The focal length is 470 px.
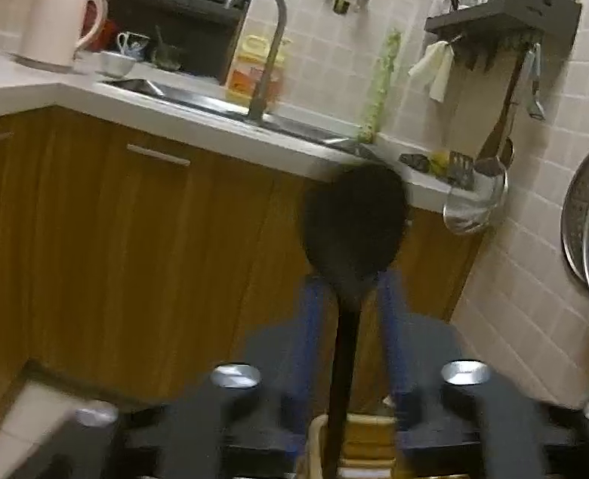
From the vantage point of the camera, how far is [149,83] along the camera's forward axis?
1229 mm

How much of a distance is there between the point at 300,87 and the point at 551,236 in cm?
96.1

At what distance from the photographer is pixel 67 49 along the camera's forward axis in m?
0.979

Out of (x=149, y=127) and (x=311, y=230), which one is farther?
(x=149, y=127)

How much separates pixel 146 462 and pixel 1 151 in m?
0.869

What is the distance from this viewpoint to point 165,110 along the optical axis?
0.913 m

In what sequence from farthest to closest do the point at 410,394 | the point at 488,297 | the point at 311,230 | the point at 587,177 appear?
the point at 488,297 > the point at 587,177 > the point at 311,230 > the point at 410,394

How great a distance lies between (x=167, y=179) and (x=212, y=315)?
1.113ft

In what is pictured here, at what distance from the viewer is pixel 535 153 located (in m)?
0.905

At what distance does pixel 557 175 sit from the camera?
814 millimetres

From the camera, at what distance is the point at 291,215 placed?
1.006 metres

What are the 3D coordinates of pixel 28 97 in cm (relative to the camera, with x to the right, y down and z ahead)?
(-52.1, -24.7, 75.6)

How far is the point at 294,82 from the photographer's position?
1462mm

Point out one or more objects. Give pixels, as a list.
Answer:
- black spoon (353,222)

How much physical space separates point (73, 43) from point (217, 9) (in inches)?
22.31

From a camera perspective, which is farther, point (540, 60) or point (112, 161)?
point (112, 161)

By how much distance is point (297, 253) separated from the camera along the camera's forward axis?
104.2 centimetres

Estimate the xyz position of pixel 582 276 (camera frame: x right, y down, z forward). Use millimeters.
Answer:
(462, 75, 649)
